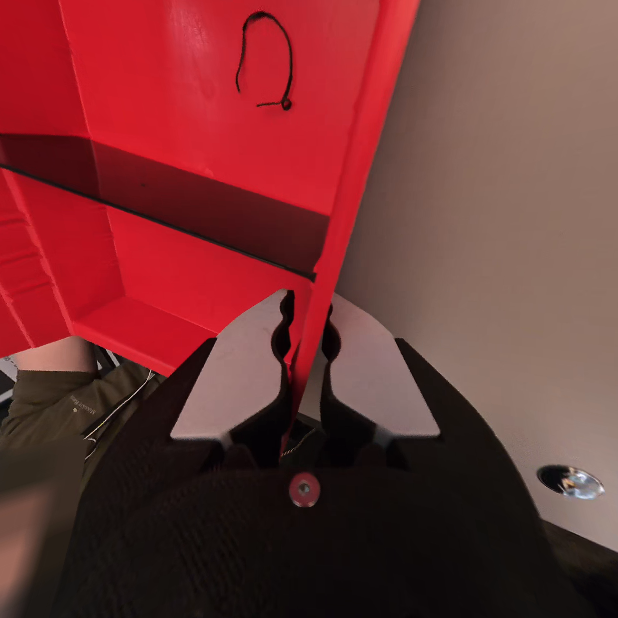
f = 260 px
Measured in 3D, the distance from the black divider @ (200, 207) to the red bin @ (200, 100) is 6.4 cm.
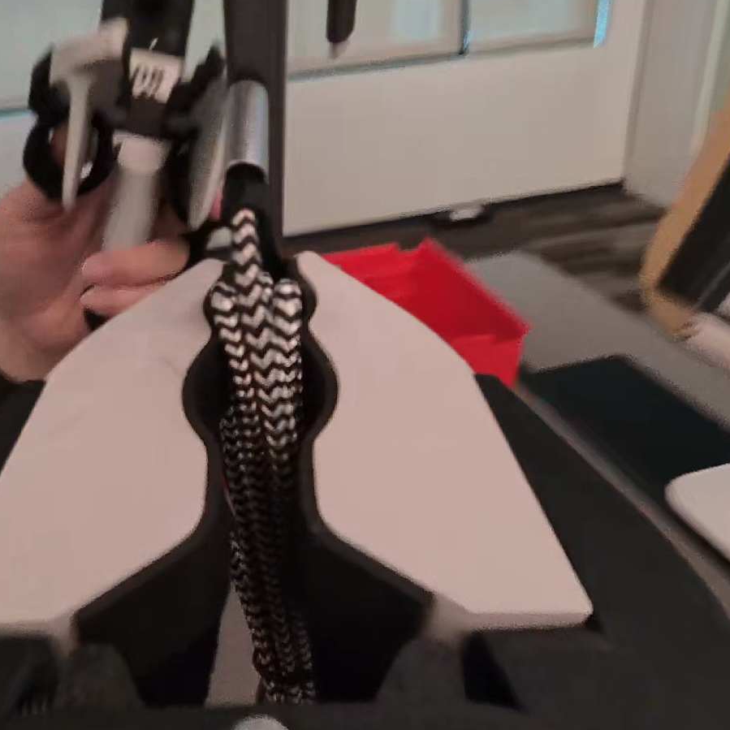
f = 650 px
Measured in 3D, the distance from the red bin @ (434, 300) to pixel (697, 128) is 304.4 cm.
